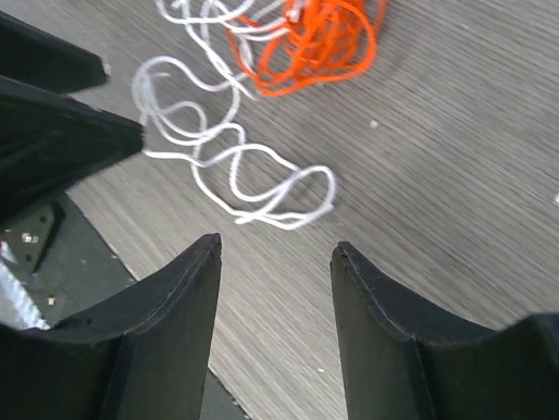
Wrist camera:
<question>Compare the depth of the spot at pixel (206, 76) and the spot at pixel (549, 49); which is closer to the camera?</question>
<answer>the spot at pixel (549, 49)</answer>
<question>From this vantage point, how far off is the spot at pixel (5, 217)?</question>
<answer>~6.5 inches</answer>
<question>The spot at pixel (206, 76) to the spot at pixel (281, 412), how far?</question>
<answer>~7.5 inches</answer>
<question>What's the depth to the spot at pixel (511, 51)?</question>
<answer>~6.3 inches</answer>
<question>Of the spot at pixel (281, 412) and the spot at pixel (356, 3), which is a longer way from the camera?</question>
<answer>the spot at pixel (281, 412)</answer>
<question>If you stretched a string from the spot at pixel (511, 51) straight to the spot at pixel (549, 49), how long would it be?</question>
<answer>~0.5 inches</answer>
